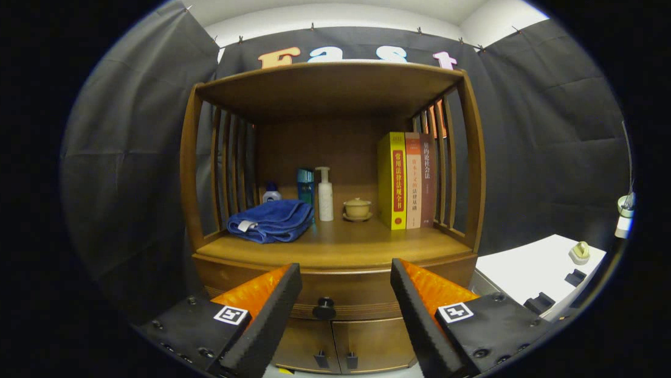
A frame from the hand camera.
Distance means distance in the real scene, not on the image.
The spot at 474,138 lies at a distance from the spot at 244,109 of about 62 centimetres.
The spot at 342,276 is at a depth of 31 centimetres.
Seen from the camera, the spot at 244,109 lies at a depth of 53 centimetres.
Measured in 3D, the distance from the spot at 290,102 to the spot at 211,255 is 50 centimetres.
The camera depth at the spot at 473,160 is 31 centimetres.
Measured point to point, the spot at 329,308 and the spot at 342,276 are 8 centimetres apart.
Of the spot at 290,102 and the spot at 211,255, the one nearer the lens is the spot at 211,255.
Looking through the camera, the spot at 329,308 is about 30 centimetres away.
